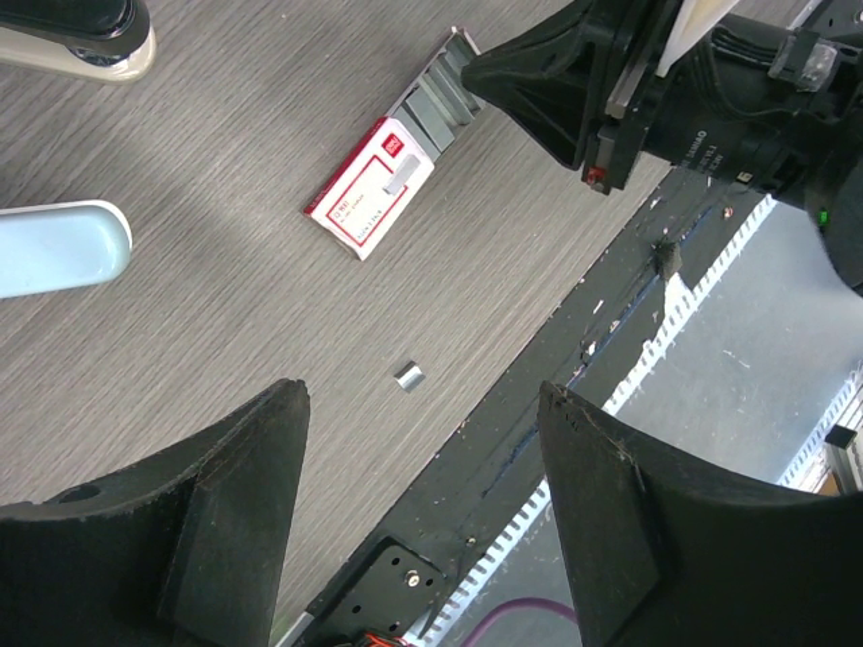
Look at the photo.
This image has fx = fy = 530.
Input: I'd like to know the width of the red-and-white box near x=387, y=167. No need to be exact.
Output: about 4 centimeters
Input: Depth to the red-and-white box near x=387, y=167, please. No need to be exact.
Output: about 28 centimeters
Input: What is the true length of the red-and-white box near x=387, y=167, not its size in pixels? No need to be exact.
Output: about 7 centimeters
